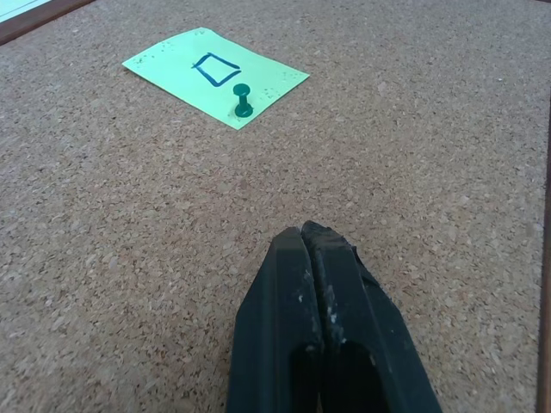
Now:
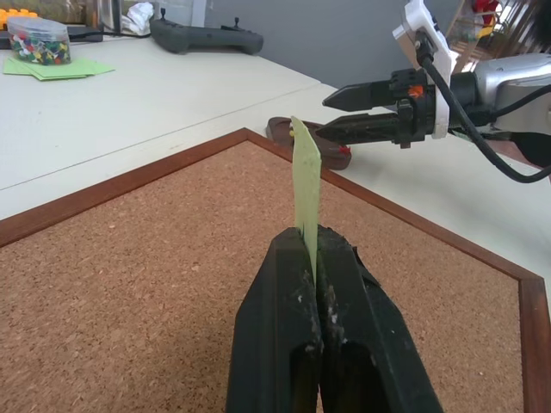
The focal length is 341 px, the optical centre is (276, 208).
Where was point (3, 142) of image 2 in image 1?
out of view
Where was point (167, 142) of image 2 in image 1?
out of view
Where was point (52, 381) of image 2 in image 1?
[43, 139]
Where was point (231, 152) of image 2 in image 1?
out of view
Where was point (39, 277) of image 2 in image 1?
[12, 75]
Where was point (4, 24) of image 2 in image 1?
out of view
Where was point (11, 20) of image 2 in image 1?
out of view
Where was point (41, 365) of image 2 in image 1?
[31, 130]
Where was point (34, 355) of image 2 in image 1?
[22, 125]
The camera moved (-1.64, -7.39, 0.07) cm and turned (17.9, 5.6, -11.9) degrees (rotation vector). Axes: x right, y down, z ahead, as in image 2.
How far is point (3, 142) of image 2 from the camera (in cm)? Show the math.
In image 1: out of view, so can't triangulate
Depth by eye ≈ 27.9 cm
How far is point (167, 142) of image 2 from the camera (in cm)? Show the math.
In image 1: out of view, so can't triangulate
Depth by eye ≈ 33.7 cm
